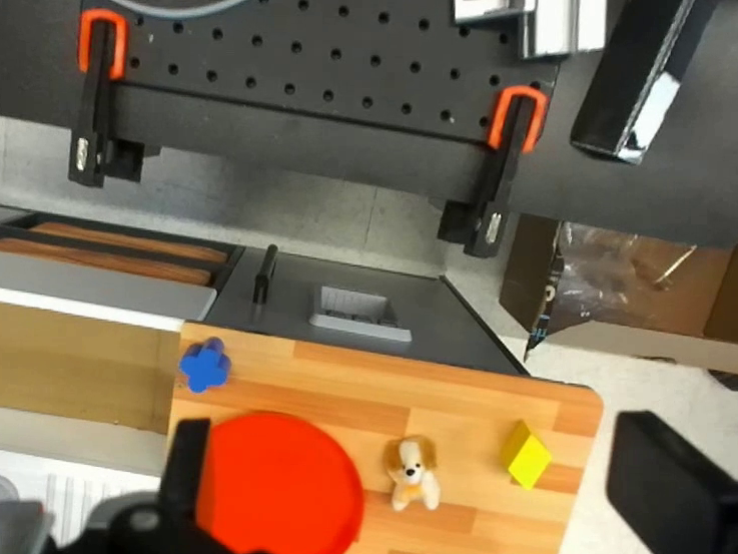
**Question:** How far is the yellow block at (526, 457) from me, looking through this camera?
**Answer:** 64.7 cm

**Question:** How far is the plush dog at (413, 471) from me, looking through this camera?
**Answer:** 66.9 cm

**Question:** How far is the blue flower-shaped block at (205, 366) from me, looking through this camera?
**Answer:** 64.8 cm

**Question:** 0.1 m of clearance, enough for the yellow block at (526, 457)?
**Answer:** yes

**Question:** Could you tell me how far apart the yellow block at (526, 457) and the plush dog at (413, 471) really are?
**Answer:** 10.0 cm

